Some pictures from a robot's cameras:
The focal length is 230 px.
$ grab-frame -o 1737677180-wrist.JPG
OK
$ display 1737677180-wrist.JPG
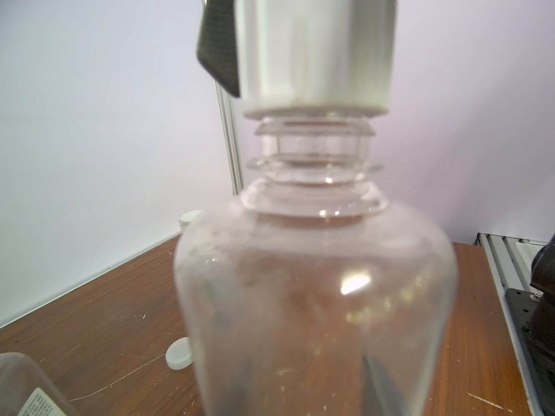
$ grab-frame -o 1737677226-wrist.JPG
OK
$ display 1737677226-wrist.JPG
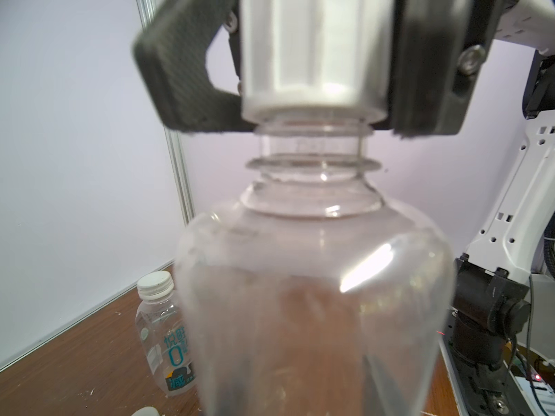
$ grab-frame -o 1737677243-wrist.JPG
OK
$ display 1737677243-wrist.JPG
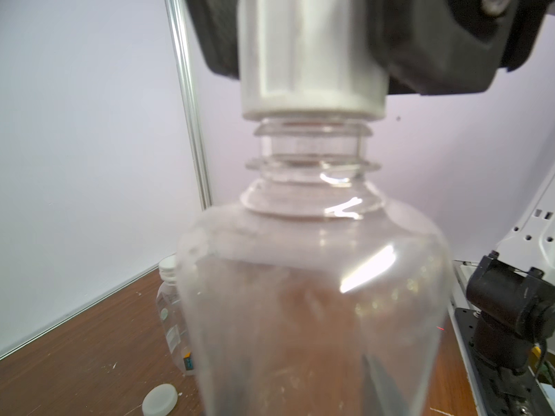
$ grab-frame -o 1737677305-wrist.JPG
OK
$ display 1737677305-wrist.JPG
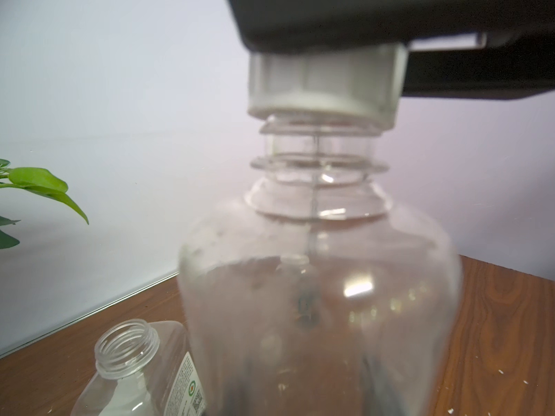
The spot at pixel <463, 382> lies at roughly 26 cm from the camera.
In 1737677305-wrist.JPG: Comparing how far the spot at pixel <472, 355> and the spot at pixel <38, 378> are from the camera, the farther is the spot at pixel <38, 378>.
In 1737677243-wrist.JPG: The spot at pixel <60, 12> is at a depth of 48 cm.
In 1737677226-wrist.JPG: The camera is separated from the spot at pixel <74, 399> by 35 cm.
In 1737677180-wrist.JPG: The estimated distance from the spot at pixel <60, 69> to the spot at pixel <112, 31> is 12 cm.
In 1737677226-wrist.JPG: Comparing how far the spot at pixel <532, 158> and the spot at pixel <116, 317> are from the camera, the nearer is the spot at pixel <532, 158>.
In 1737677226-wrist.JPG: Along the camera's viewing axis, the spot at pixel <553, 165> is 24 cm out.
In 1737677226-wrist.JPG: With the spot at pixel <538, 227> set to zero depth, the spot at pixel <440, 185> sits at 27 cm.
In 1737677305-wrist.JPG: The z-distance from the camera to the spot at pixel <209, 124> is 56 cm.
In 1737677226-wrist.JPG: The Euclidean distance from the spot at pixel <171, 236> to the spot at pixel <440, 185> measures 76 cm.
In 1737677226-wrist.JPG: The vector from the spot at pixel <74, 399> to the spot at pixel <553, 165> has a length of 69 cm.
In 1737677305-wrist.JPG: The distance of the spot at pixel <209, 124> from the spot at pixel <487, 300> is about 65 cm.
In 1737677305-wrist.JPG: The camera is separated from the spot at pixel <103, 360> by 18 cm.
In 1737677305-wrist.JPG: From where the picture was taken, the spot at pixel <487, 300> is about 37 cm away.
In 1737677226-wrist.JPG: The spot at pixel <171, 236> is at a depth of 75 cm.
